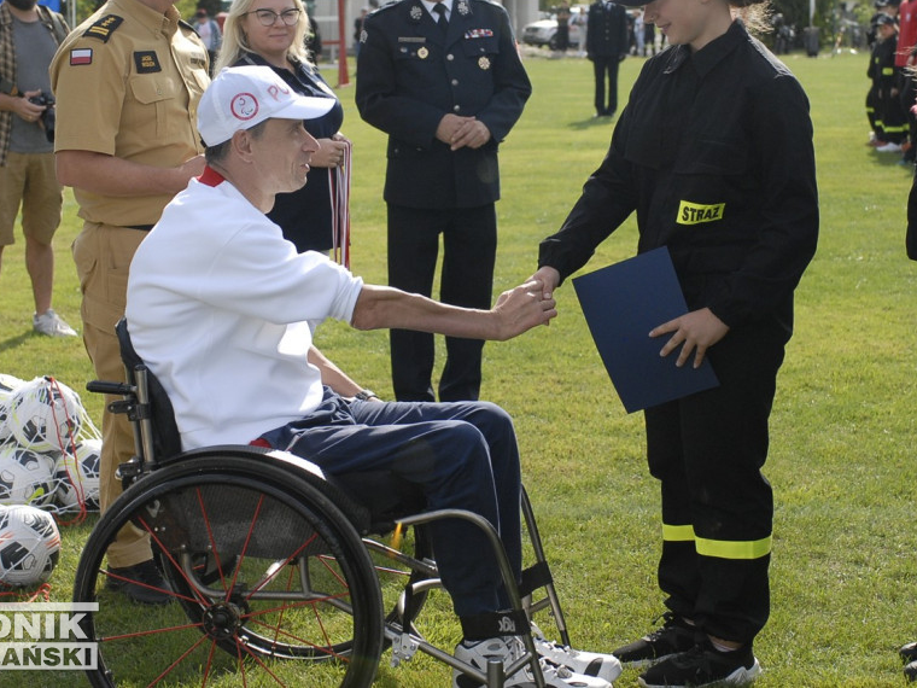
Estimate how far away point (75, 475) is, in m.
4.973
